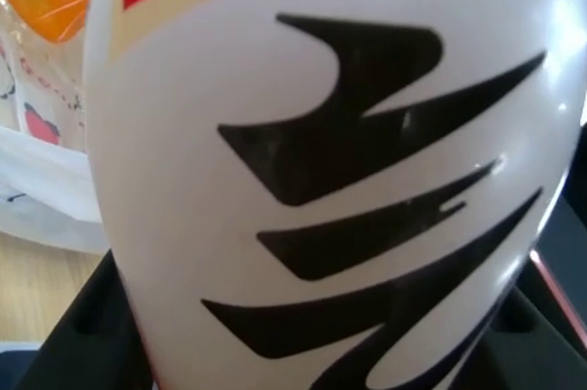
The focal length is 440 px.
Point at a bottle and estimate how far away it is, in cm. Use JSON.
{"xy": [345, 207], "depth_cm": 5.4}
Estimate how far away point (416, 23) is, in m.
0.047
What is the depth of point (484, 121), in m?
0.051
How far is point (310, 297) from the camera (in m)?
0.060
